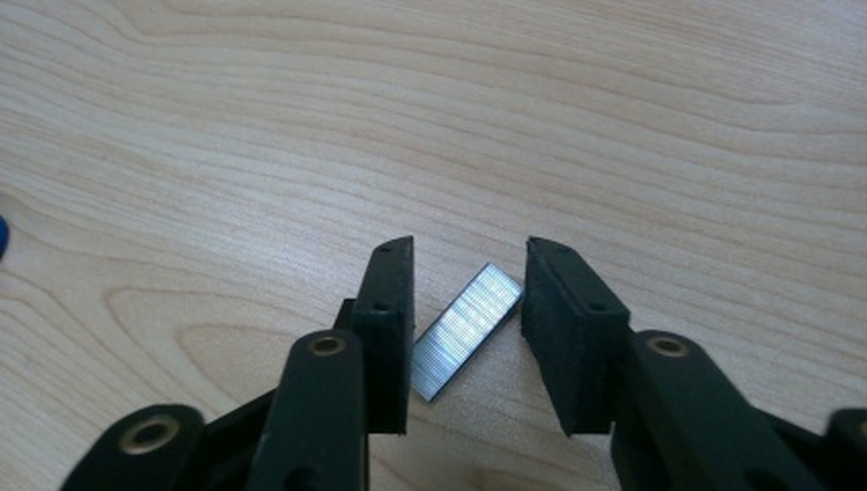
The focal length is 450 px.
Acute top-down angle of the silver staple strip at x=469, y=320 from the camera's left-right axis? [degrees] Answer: 46
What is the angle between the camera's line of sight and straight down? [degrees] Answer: 23
